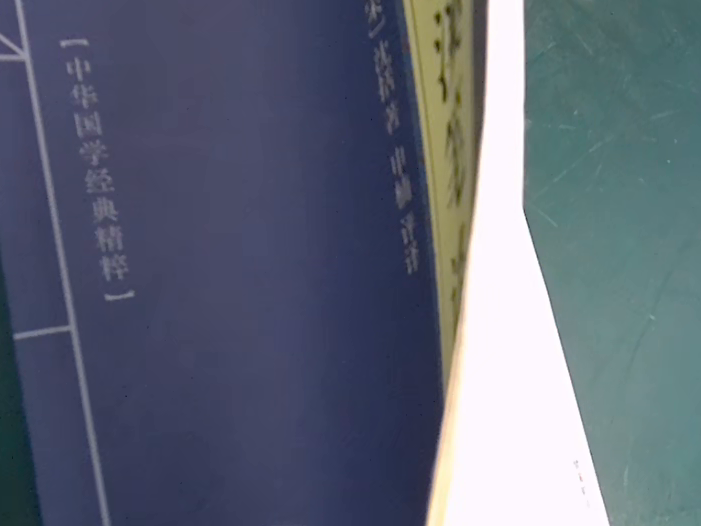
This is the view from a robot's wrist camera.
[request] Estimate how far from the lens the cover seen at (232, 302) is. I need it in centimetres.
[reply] 13.1 centimetres
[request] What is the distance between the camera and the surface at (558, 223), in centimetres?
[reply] 19.2 centimetres
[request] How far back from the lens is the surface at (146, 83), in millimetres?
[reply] 141 millimetres
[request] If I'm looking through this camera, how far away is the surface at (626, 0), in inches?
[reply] 9.3 inches
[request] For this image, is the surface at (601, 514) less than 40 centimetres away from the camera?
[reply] yes
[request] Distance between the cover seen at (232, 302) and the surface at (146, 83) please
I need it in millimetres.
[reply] 44 millimetres
